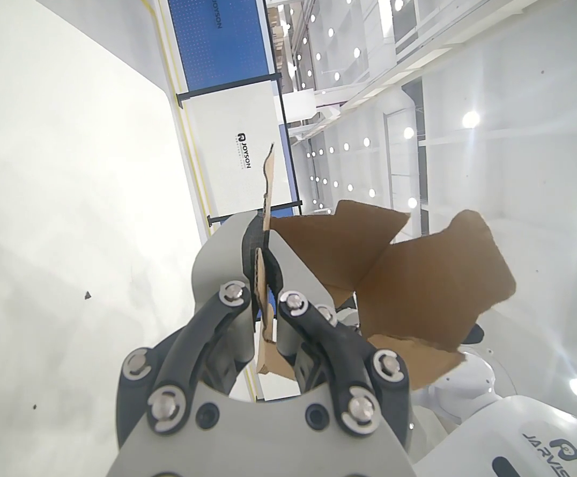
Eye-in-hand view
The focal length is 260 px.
Compute the depth of the spot at pixel column 483, row 202 in camera coordinates. Reply in plain English.
About 4.05 m.
Work out how far the tabletop at column 44, row 161 is from the camera's viewpoint. Reply in plain English.
Its depth is about 0.20 m.
Of the spot at pixel column 148, row 204 and the spot at pixel column 14, row 224, which sits deeper in the scene? Reply in plain English.
My answer is the spot at pixel column 148, row 204.
Is the spot at pixel column 220, row 41 nearer than 5 m to the camera or not? (yes/no)
Yes
For the log: distance between the tabletop at column 44, row 161 and the spot at pixel column 14, row 224? Reply in plain English.
Roughly 0.07 m in a straight line.
